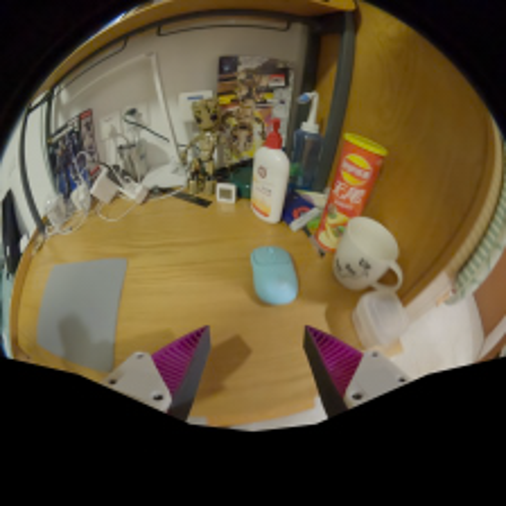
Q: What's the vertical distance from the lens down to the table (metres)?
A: 0.258 m
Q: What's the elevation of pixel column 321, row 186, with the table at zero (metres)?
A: 0.040 m
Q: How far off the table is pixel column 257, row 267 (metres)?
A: 0.024 m
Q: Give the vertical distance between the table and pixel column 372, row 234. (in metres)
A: 0.074 m
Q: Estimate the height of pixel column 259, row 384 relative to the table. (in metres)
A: 0.000 m
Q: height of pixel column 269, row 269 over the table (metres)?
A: 0.026 m
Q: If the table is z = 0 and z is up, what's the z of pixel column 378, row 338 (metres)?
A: 0.041 m
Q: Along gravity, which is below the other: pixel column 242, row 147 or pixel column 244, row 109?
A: pixel column 242, row 147
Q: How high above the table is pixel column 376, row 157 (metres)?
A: 0.200 m
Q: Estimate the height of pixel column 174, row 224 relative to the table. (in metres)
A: 0.000 m
